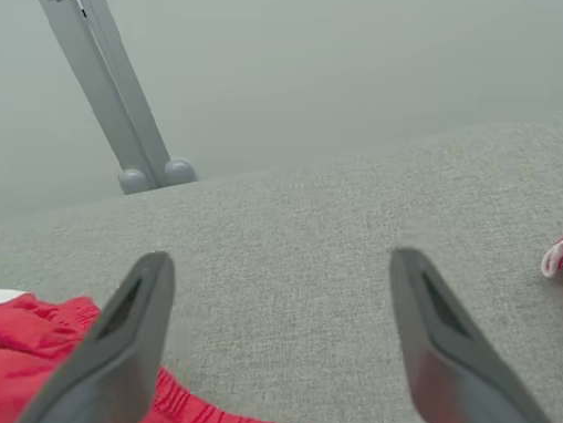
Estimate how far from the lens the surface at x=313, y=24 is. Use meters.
About 0.630 meters from the camera.

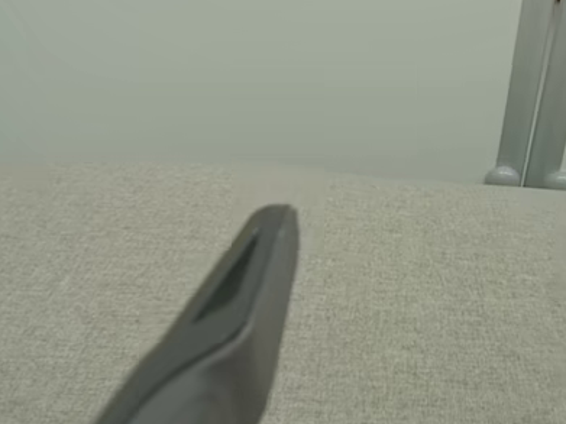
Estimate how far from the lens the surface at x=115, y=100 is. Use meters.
About 0.793 meters from the camera.

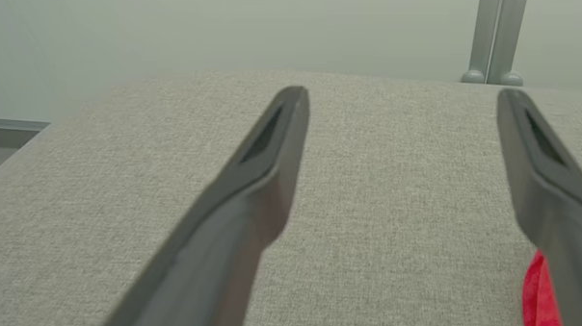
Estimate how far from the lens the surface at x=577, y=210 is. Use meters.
About 0.070 meters from the camera.

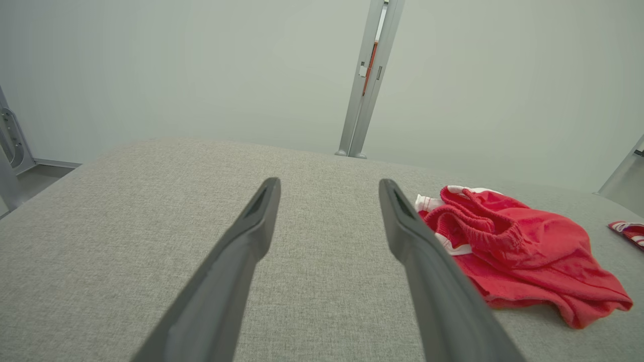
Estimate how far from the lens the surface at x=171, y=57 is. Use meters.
About 0.630 meters from the camera.

